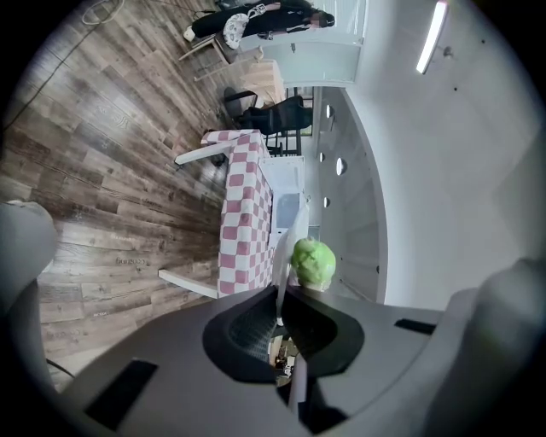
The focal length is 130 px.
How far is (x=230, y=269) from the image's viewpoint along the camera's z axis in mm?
571

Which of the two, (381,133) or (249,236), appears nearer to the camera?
(249,236)

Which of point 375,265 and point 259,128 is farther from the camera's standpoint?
point 375,265

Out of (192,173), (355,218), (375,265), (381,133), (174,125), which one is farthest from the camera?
(355,218)

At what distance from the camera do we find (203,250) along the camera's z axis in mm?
1247

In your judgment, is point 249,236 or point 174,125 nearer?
point 249,236

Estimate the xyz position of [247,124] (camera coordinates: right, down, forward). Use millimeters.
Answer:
(-264, -963, 1099)

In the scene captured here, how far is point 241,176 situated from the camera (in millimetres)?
642

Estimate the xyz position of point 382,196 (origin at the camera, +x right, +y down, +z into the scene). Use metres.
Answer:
(1.502, -0.328, 1.464)

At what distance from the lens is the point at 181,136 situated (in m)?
0.867

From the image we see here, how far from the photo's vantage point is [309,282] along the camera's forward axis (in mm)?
96

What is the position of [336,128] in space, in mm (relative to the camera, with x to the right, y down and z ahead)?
(2666, -3942, 4513)

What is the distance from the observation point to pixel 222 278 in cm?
57.0

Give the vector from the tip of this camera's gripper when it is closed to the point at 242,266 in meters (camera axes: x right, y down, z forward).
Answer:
(-0.152, 0.160, 0.452)

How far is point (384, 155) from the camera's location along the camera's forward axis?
1580 mm

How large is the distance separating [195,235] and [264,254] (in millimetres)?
769

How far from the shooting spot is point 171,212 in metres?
0.868

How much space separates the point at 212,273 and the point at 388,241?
88.35 inches

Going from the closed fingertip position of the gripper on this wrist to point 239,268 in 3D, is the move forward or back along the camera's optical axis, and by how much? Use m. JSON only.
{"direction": "forward", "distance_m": 0.454}

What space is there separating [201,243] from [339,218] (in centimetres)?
598.3

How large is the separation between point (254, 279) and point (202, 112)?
1.671 meters

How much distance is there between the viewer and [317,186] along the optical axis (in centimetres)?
617.5

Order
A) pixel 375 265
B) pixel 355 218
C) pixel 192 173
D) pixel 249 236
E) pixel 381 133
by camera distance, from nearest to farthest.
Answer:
pixel 249 236, pixel 192 173, pixel 381 133, pixel 375 265, pixel 355 218

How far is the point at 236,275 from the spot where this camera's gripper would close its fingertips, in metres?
0.525

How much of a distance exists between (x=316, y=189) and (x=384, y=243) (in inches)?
203.40

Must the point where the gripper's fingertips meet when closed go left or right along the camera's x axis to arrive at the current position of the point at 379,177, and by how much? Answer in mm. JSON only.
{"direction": "right", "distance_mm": 1520}

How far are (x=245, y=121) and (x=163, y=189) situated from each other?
975mm
